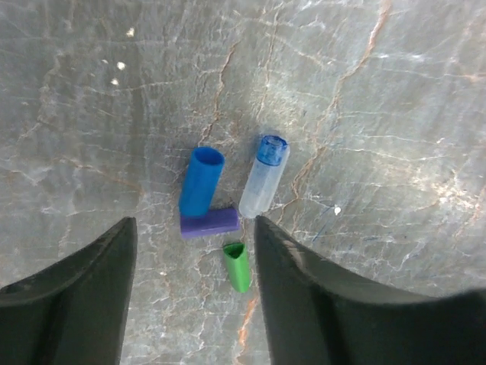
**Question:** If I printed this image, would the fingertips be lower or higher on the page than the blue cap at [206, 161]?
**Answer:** lower

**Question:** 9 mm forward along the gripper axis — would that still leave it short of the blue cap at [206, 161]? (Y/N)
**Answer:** Y

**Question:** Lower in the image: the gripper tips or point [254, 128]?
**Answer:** the gripper tips

